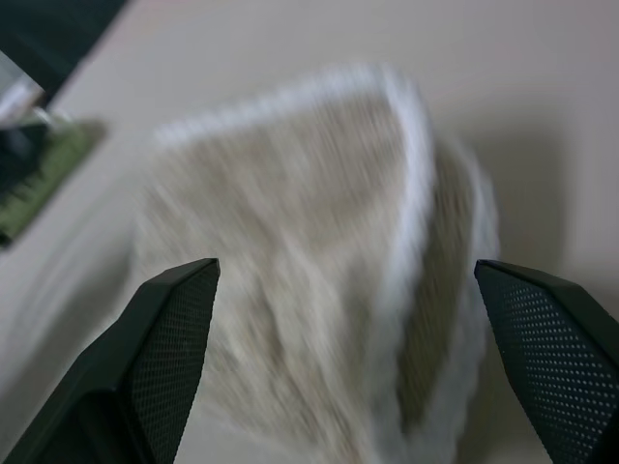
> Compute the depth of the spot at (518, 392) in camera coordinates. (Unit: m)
It's about 0.081 meters away.
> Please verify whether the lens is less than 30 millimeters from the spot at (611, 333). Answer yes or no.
no
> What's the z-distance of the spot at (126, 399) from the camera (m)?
It's 0.056 meters away.
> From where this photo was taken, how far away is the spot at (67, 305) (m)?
Estimated at 0.274 meters.
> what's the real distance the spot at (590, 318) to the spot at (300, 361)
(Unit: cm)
Looks like 8.2 centimeters.
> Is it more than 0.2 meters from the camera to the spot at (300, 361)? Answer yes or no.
no
